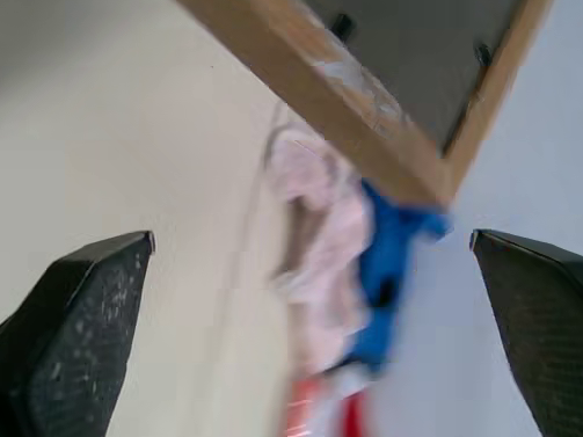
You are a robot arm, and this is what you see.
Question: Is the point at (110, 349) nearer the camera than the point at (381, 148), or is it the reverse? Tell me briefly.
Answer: The point at (110, 349).

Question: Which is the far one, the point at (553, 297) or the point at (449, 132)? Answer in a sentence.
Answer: The point at (449, 132) sits farther back.

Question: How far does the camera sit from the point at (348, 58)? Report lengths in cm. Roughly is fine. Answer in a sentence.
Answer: The camera is 10cm from the point at (348, 58).

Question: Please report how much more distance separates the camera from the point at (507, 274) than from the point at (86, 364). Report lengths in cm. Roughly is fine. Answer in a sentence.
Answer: The point at (507, 274) is 2cm farther back.

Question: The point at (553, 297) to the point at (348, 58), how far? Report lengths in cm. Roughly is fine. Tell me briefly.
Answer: Estimated: 6cm.

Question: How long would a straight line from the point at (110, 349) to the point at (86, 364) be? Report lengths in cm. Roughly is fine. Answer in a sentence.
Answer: It comes to 1cm.

